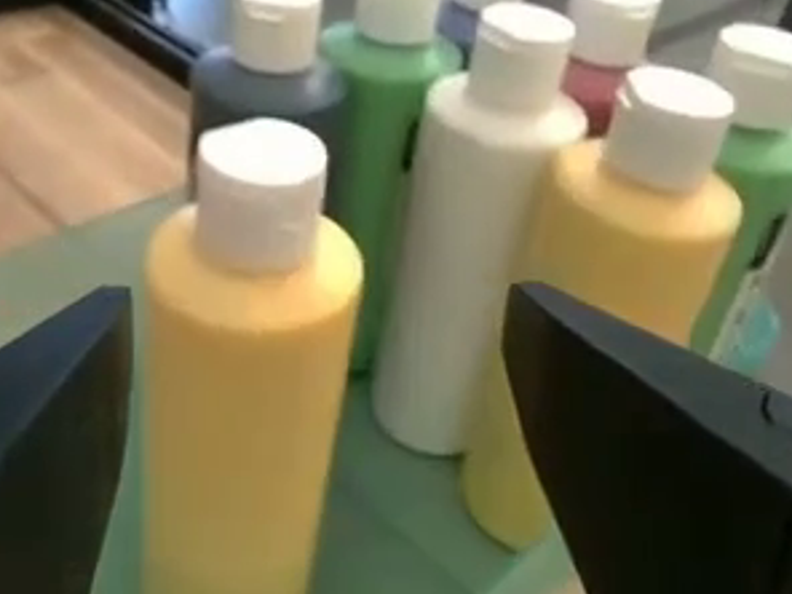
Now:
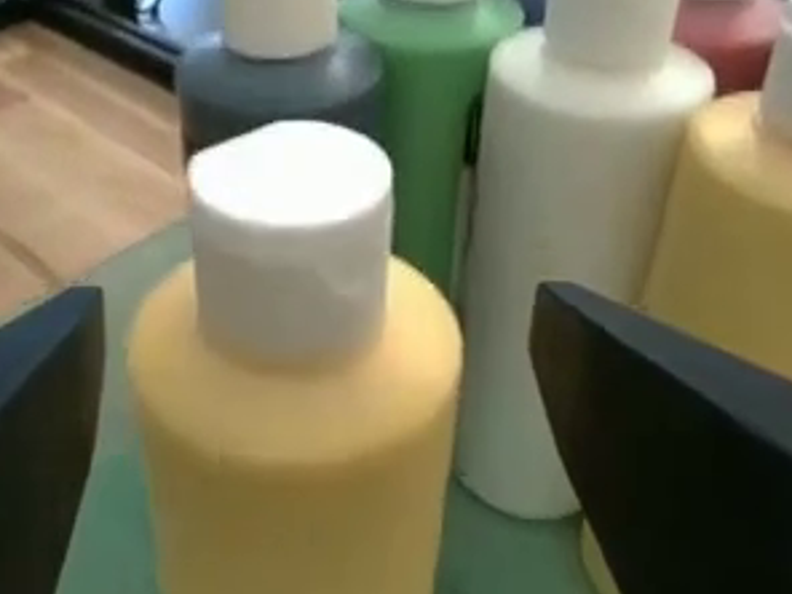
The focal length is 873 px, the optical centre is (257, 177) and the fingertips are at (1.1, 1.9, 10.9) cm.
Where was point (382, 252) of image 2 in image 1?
[315, 208]
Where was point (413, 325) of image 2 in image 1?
[332, 258]
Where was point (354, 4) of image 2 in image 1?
[333, 37]
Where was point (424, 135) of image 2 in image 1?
[373, 142]
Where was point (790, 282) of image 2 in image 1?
[603, 272]
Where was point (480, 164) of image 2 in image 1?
[413, 170]
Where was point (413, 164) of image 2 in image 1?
[361, 163]
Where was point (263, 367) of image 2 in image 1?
[231, 272]
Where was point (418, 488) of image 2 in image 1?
[322, 361]
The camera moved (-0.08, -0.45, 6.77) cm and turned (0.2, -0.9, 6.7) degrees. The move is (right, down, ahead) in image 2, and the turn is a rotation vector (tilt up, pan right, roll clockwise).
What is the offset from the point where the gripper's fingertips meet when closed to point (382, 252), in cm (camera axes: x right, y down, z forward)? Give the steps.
Same point in image 1: (315, 208)
Lens distortion: small
Corrected for the turn = (315, 208) rotated by (-0.2, 0.9, -6.7) degrees = (332, 203)
Shift in x = 332 − 382 = -50 px
Pixels from centre = 332 − 257 = 75 px
Depth = (focal length × move right − pixels from centre × move ahead) ÷ shift = (873 × (-0.08) − 75 × 6.77) ÷ (-50) = (-69.84 − 507.75) ÷ (-50) = -577.59 ÷ (-50) = 11.6 cm
Right of the camera = (x − centre x) × depth ÷ focal length = (382 − 257) × 11.6 ÷ 873 = 1.7 cm
Down from the camera = (y − centre y) × depth ÷ focal length = (252 − 177) × 11.6 ÷ 873 = 1.0 cm
From the fingertips = (right, down, depth) − fingertips = (1.7, 1.0, 11.6) − (1.1, 1.9, 10.9) = (0.6, -0.9, 0.7) cm
Would closing now pinch that exact spot? maybe
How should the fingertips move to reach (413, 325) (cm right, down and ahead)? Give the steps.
Same point in image 1: (332, 258)
Lens distortion: small
Corrected for the turn = (332, 258) rotated by (-0.2, 0.9, -6.7) degrees = (355, 251)
Shift in y = 251 − 325 = -74 px
Pixels from centre = 251 − 177 = 74 px
Depth = (focal length × move down − pixels from centre × move ahead) ÷ shift = (873 × (-0.45) − 74 × 6.77) ÷ (-74) = (-392.85 − 500.98) ÷ (-74) = -893.83 ÷ (-74) = 12.1 cm
Right of the camera = (x − centre x) × depth ÷ focal length = (413 − 257) × 12.1 ÷ 873 = 2.2 cm
Down from the camera = (y − centre y) × depth ÷ focal length = (325 − 177) × 12.1 ÷ 873 = 2.1 cm
From the fingertips = (right, down, depth) − fingertips = (2.2, 2.1, 12.1) − (1.1, 1.9, 10.9) = (1.1, 0.2, 1.2) cm
Would closing now pinch that exact spot? maybe
